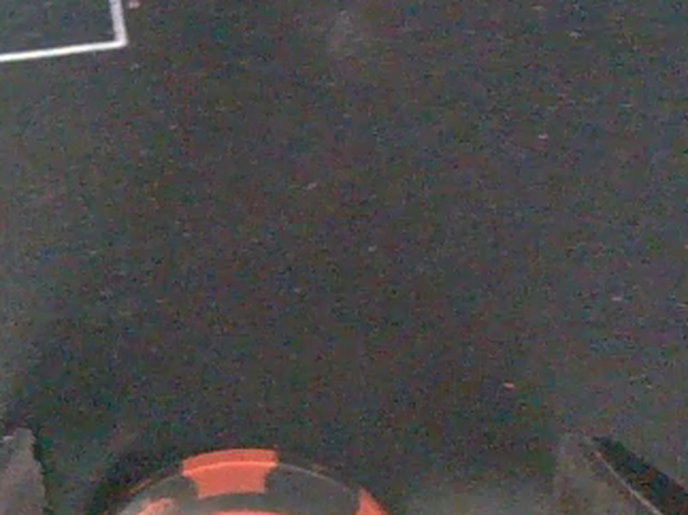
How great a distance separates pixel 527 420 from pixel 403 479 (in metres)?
0.016

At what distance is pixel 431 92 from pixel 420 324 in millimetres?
26

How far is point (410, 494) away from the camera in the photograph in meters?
0.103

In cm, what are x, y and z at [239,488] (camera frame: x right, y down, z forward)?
(-1.2, 2.5, 9.2)

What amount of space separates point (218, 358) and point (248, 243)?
1.4 cm

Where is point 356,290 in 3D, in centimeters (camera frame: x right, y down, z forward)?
(0.1, 0.4, 9.5)

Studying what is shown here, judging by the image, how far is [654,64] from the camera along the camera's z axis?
0.305 feet

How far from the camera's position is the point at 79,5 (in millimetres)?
82

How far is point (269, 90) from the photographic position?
8.7cm

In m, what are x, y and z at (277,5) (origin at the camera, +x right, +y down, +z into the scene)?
(-0.007, -0.026, 0.085)

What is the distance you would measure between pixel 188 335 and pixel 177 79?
1.12 inches

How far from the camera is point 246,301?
0.307 feet

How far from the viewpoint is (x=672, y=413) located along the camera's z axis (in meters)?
0.106

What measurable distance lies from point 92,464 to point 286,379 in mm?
25

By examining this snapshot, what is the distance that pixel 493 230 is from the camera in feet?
0.314

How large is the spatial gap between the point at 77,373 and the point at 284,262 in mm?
26

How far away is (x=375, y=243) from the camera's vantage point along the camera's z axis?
0.308 ft

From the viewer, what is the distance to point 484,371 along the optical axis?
0.329 feet
